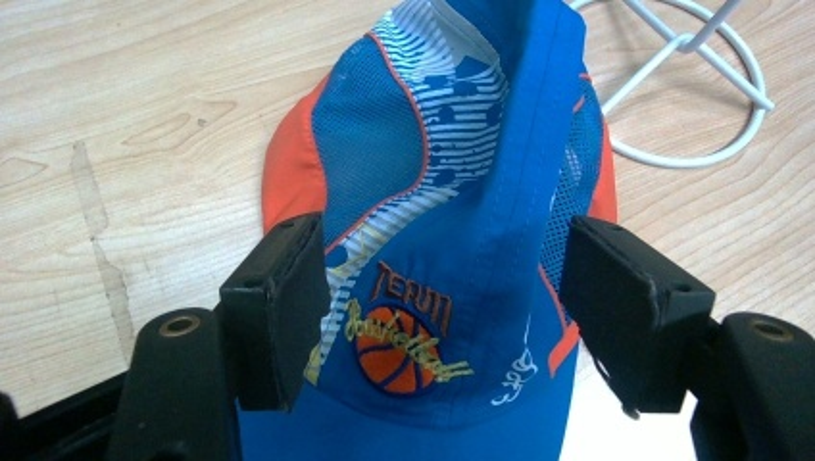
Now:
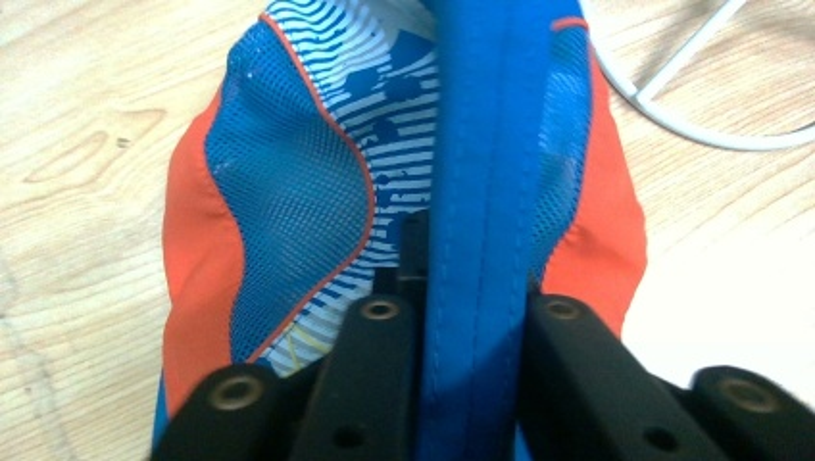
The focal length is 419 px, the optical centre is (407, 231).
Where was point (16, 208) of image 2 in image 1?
[114, 161]
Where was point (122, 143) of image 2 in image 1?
[201, 122]
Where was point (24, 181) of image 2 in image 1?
[122, 143]
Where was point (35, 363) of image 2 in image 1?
[115, 276]
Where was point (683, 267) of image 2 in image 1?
hidden
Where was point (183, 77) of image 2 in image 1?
[252, 81]
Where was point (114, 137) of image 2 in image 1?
[195, 118]
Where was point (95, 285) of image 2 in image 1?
[168, 222]
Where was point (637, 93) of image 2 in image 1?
hidden
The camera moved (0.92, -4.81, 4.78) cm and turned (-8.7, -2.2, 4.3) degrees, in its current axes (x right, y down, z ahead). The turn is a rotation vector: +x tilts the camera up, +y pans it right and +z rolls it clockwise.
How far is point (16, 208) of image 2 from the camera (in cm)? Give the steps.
Match in image 1: (114, 161)
Lens distortion: small
Corrected for the turn = (114, 161) rotated by (8.7, 2.2, -4.3) degrees = (121, 118)
Disparity in x = 121 − 16 = 105 px
Pixels from centre = 121 − 407 = -286 px
Depth = (focal length × move right − pixels from centre × move ahead) / disparity = (419 × 0.92 − (-286) × 4.78) / 105 = (385.48 − (-1367.08)) / 105 = 1752.56 / 105 = 16.7 cm
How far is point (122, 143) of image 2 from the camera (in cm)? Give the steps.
Match in image 1: (201, 122)
Lens distortion: small
Corrected for the turn = (201, 122) rotated by (8.7, 2.2, -4.3) degrees = (201, 70)
Disparity in x = 201 − 122 = 79 px
Pixels from centre = 201 − 407 = -206 px
Depth = (focal length × move right − pixels from centre × move ahead) / disparity = (419 × 0.92 − (-206) × 4.78) / 79 = (385.48 − (-984.68)) / 79 = 1370.16 / 79 = 17.3 cm
